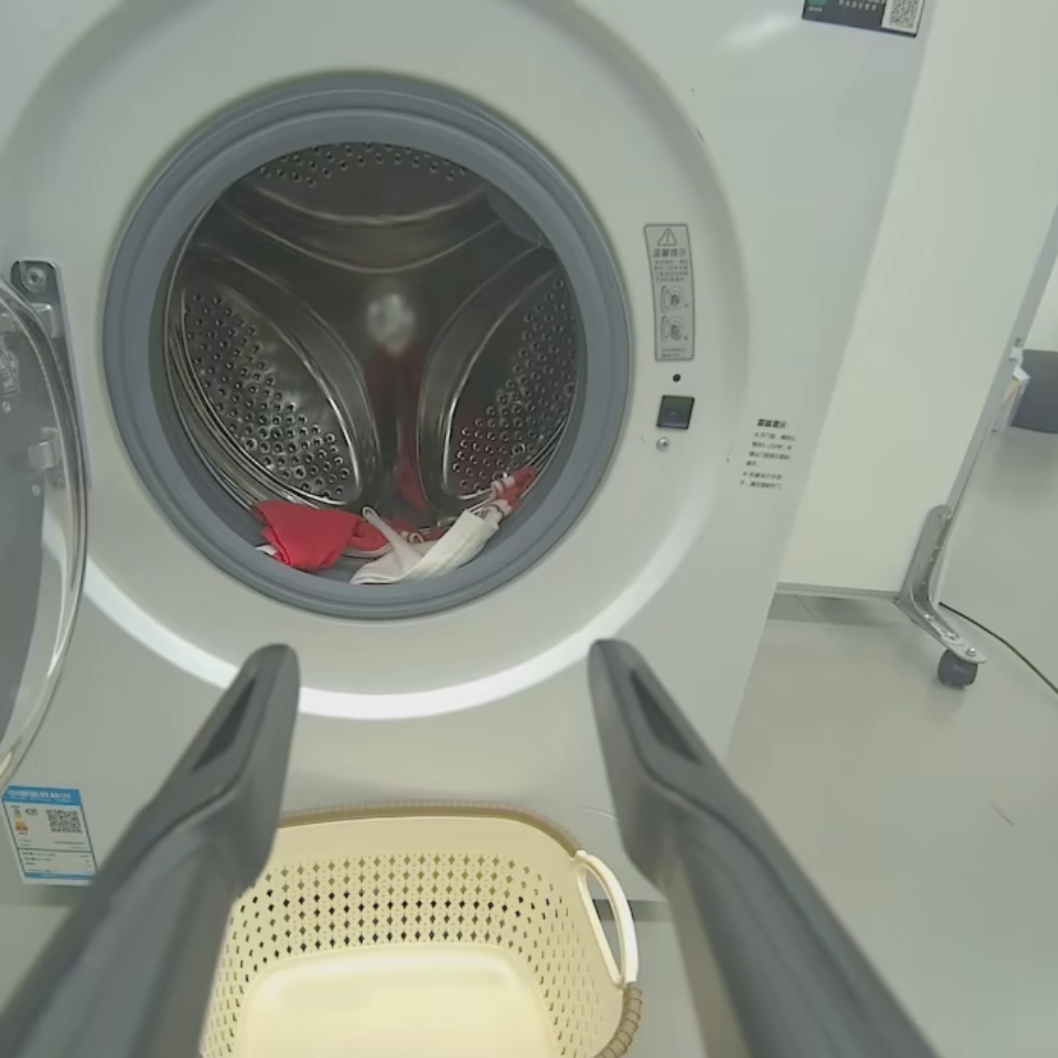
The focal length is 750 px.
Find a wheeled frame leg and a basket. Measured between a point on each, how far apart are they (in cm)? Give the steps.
Wheeled frame leg: at (959, 659), depth ≈ 108.2 cm
Basket: at (419, 976), depth ≈ 59.6 cm
Gap in the image plane ≈ 81.9 cm
Depth gap = 108.2 - 59.6 = 48.6 cm
Straight-line distance = √(gap in the image plane² + depth gap²) = √(81.9² + 48.6²) = 95.2 cm
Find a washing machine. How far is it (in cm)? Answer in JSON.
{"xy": [615, 162], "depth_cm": 41.5}
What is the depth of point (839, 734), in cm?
96.6
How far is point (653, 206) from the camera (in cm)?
42.7
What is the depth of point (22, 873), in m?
0.636
